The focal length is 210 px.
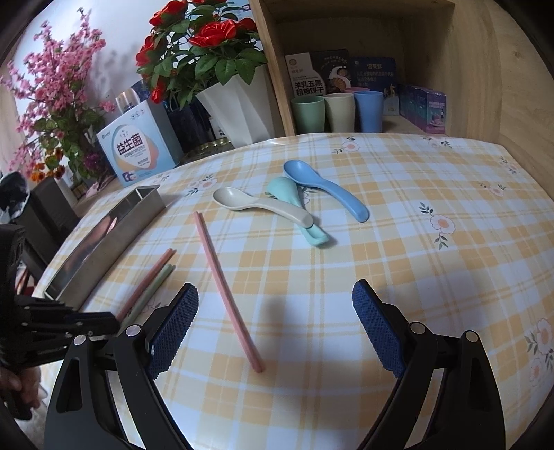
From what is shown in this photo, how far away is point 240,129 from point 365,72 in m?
0.437

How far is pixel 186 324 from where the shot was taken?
9.4 cm

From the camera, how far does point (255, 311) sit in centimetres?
16.1

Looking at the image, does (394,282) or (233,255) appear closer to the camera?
(394,282)

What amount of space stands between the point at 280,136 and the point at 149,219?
1.055 ft

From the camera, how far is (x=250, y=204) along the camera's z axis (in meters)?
0.246

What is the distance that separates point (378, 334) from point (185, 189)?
379 mm

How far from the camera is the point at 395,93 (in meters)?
0.495

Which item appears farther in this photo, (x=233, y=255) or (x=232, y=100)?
(x=232, y=100)

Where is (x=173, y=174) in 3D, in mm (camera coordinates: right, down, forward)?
(-234, -129, 454)

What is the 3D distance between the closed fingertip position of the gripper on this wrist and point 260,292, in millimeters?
48

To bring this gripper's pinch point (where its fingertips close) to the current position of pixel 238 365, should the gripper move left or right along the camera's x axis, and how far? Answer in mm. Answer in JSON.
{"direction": "left", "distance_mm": 26}

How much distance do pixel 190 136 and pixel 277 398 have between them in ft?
2.411

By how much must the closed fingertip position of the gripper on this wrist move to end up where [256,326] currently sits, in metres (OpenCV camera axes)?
(-0.014, 0.037, 0.022)

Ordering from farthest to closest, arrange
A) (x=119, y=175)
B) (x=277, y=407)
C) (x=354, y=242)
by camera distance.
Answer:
(x=119, y=175)
(x=354, y=242)
(x=277, y=407)

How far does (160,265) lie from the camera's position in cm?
22.6

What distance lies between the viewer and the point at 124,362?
0.049m

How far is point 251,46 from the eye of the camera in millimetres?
296

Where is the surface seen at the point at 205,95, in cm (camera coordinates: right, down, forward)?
(-13.4, -26.8, 34.9)

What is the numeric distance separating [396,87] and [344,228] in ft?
2.013

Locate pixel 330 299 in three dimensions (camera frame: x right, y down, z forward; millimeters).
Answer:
(44, 53, 154)

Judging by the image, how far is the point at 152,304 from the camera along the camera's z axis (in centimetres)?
18.6

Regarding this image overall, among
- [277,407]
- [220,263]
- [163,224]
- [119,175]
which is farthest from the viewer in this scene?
[119,175]

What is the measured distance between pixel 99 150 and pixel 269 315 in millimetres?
1111

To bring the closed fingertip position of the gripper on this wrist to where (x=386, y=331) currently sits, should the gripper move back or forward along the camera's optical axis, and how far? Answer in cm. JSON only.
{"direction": "back", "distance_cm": 6.0}

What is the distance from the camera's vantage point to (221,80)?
0.276m

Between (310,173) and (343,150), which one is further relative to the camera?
(343,150)
